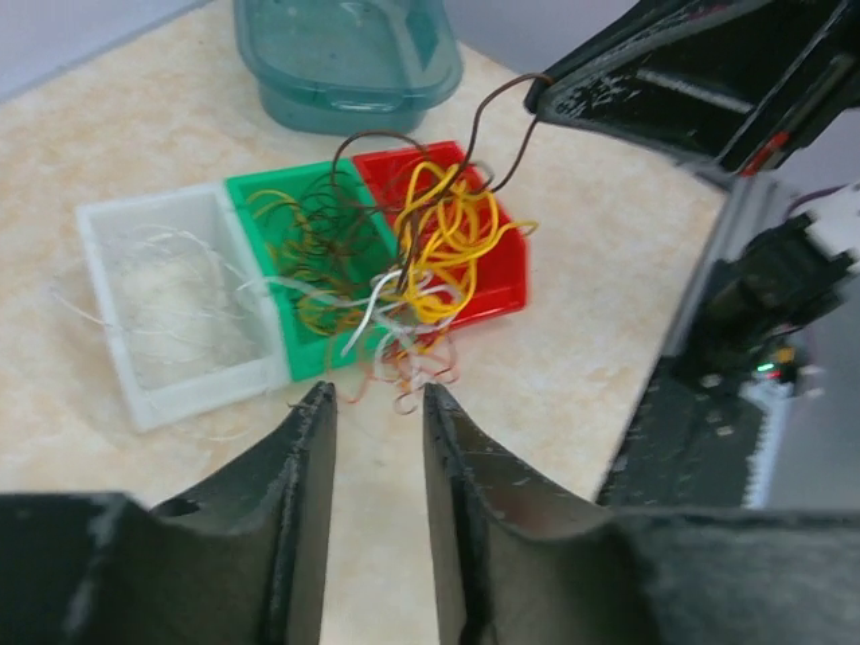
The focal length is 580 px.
Would swinging the camera left bring the white bin near 196,350 closer to the middle of the image?
yes

Suppose the white bin near 196,350 gets flicked horizontally so it crosses the whole picture before leaving. Does it go left or right?
right

